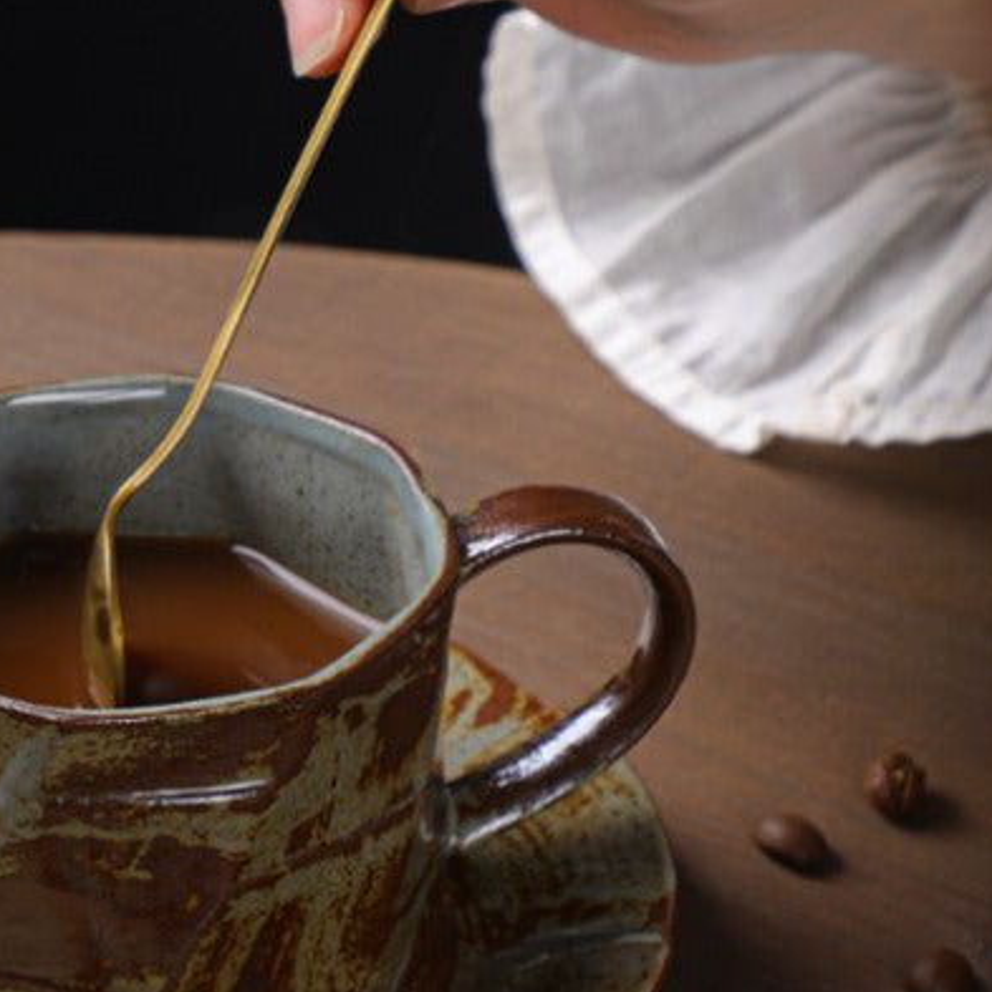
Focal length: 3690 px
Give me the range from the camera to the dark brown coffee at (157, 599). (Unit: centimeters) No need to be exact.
About 53 centimeters
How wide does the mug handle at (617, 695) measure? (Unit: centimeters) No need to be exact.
About 3 centimeters
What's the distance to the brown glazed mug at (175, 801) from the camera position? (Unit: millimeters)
About 470 millimeters
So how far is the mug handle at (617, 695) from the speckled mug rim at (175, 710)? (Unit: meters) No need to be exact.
About 0.08 meters
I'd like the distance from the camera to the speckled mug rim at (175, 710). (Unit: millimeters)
About 463 millimeters
